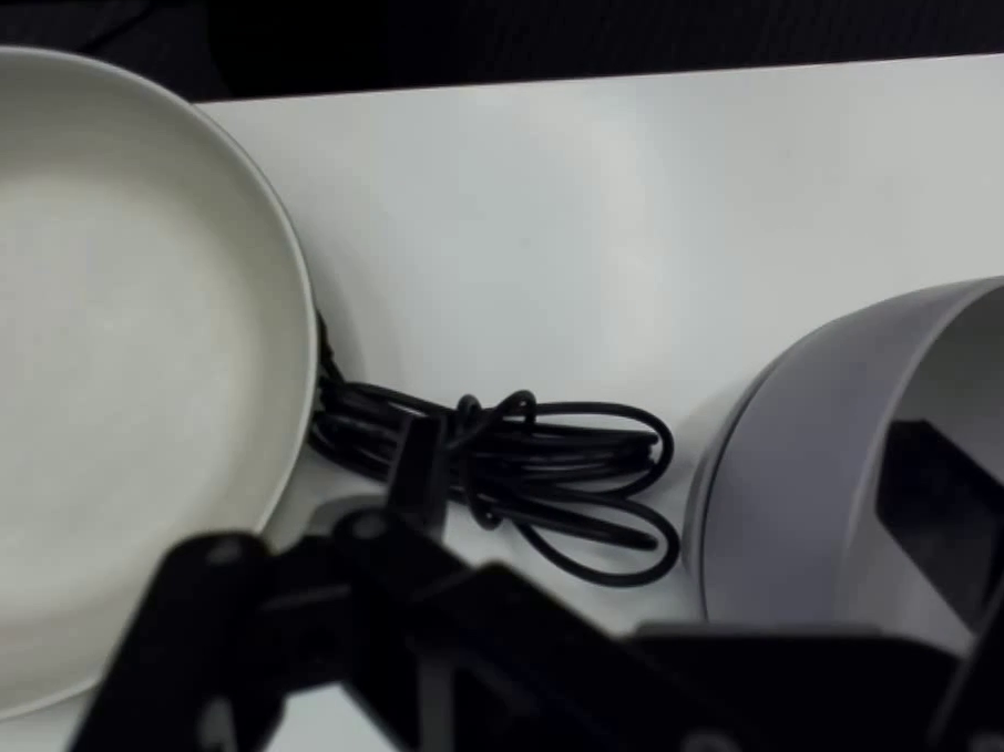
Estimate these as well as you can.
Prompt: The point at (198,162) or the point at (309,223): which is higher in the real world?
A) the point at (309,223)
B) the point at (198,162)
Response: B

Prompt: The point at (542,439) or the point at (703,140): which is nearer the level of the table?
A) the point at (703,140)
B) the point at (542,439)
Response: A

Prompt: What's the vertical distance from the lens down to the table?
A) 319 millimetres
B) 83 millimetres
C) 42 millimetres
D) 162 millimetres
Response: A

